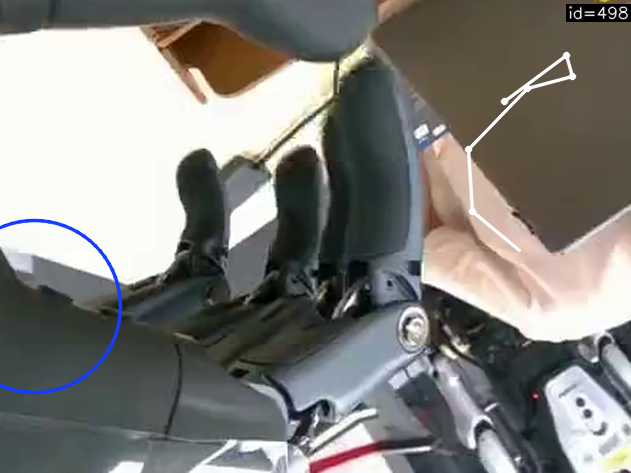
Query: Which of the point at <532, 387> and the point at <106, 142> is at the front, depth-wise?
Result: Between the point at <106, 142> and the point at <532, 387>, the nearer to the camera turns out to be the point at <106, 142>.
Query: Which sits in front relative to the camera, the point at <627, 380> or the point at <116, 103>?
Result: In the depth comparison of the point at <627, 380> and the point at <116, 103>, the closer one is the point at <116, 103>.
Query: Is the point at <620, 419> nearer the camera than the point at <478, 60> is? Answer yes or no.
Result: No
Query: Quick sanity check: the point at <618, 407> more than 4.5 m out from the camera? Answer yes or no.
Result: No
